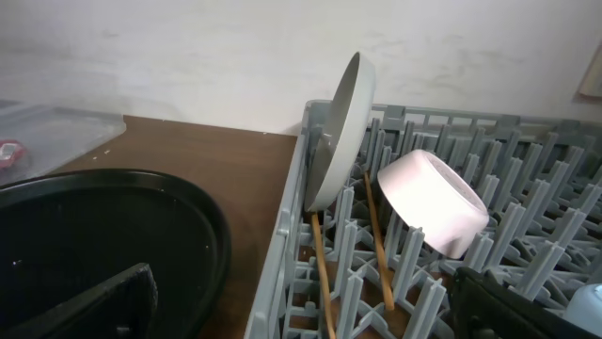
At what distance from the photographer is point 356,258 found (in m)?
0.321

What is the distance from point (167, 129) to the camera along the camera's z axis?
2.142 feet

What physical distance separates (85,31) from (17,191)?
0.408 metres

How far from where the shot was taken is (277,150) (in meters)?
0.594

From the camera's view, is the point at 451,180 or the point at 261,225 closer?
the point at 451,180

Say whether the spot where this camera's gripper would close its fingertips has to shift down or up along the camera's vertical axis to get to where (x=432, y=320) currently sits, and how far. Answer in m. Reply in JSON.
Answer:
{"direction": "down", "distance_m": 0.072}

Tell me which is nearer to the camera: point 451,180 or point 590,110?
point 451,180

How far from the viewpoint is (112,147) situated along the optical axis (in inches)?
22.27

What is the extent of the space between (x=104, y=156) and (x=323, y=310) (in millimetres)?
472

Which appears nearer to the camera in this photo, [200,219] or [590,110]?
[200,219]

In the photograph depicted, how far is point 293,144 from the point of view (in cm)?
61.9

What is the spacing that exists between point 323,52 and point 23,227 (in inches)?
20.29

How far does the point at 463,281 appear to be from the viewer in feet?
0.280

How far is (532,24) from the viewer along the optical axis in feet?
1.563

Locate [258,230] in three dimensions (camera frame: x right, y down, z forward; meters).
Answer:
(-0.051, 0.078, 0.387)

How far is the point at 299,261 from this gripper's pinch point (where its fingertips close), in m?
0.236

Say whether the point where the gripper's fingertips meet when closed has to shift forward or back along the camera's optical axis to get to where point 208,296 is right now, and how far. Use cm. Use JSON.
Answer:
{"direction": "forward", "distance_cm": 18.5}

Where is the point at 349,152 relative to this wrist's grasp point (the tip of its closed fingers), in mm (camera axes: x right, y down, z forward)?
(46, -49, 177)

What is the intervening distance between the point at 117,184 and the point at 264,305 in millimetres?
375

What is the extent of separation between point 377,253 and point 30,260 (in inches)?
14.60

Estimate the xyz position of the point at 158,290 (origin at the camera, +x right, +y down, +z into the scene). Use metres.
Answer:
(-0.138, 0.120, 0.298)

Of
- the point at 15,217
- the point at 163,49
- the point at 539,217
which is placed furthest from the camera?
the point at 163,49

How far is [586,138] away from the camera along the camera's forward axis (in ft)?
1.600

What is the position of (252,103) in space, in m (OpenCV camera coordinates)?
(-0.096, -0.137, 0.641)

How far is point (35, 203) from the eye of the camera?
40.4cm

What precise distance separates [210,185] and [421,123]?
371 millimetres

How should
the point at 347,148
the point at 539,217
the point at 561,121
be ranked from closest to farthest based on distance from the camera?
the point at 347,148 → the point at 539,217 → the point at 561,121
